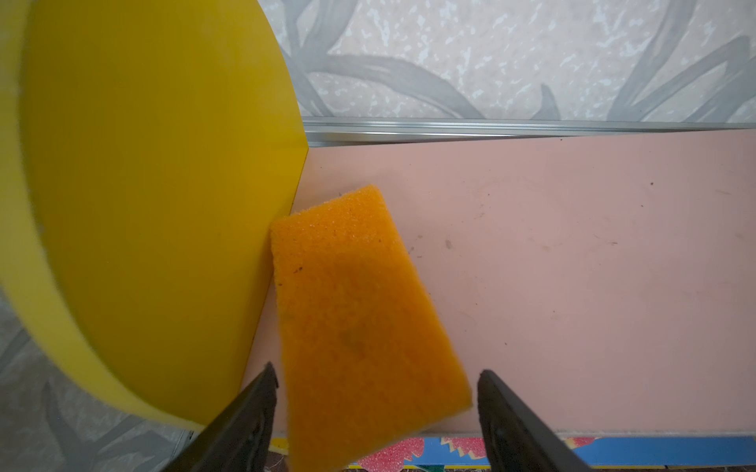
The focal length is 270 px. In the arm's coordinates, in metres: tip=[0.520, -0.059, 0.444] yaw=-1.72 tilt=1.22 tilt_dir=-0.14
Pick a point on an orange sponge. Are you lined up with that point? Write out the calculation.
Orange sponge: pixel (376, 379)
Spot straight below the gripper: (374, 388)
Error right in the picture ~ 0.002 m
Error up in the picture ~ 0.003 m
Picture right, in the arm's axes = (cos(yaw), sin(yaw)) = (cos(-1.72), sin(-1.72)) = (-0.149, -0.989)
Picture up, in the arm's axes = (-sin(yaw), cos(yaw)) = (0.989, -0.149)
Move = error right * picture right + error up * picture up = 0.002 * (-0.149, -0.989) + 0.003 * (0.989, -0.149) = (0.003, -0.002) m
Target = tip + move = (0.520, -0.059) + (0.003, -0.002) = (0.523, -0.061) m
Length of the move = sqrt(0.003**2 + (-0.002)**2) = 0.004 m
Lined up (within 0.02 m)? 0.004 < 0.02, so yes
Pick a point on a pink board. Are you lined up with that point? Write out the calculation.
Pink board: pixel (581, 246)
Spot straight below the gripper: (374, 388)
Error right in the picture ~ 0.125 m
Error up in the picture ~ 0.076 m
Picture right, in the arm's axes = (cos(yaw), sin(yaw)) = (cos(-1.72), sin(-1.72)) = (-0.149, -0.989)
Picture up, in the arm's axes = (-sin(yaw), cos(yaw)) = (0.989, -0.149)
Move = error right * picture right + error up * picture up = 0.125 * (-0.149, -0.989) + 0.076 * (0.989, -0.149) = (0.057, -0.135) m
Target = tip + move = (0.520, -0.059) + (0.057, -0.135) = (0.577, -0.194) m
Length of the move = sqrt(0.057**2 + (-0.135)**2) = 0.147 m
Lined up (within 0.02 m)? 0.147 >= 0.02, so no
